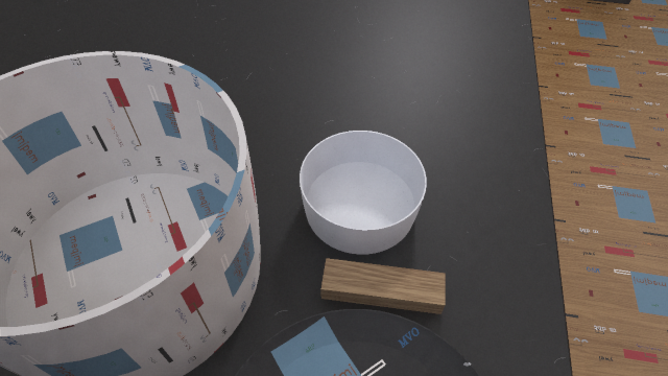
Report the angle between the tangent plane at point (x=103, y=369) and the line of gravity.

2°.

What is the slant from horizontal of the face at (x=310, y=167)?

86°.

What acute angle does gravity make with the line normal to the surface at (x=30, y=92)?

90°.

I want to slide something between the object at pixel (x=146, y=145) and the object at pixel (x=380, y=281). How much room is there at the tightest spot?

2 inches.

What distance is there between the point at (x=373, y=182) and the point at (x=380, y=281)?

4 inches.

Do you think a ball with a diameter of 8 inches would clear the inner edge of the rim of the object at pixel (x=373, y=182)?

No.

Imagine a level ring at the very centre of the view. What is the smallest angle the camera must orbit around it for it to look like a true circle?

37°.

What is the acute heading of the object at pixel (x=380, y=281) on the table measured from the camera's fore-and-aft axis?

83°.

